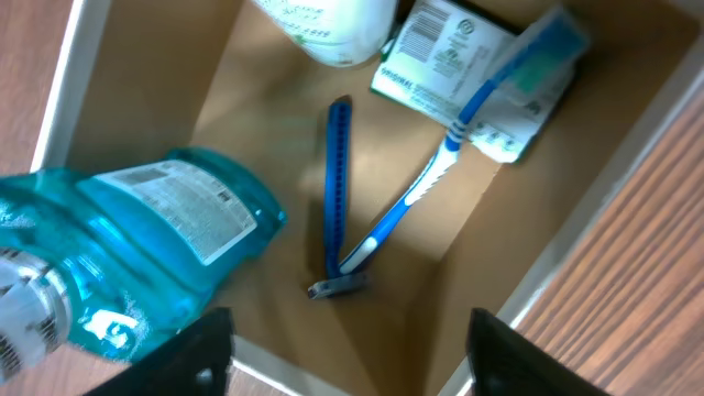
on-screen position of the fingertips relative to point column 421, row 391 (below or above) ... above
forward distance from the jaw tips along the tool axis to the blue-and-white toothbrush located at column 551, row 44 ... 89 millimeters
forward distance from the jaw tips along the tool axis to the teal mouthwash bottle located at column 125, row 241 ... 26 millimeters
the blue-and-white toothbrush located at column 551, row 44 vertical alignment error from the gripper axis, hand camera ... up by 65 millimeters
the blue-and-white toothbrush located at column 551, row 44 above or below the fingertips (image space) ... above
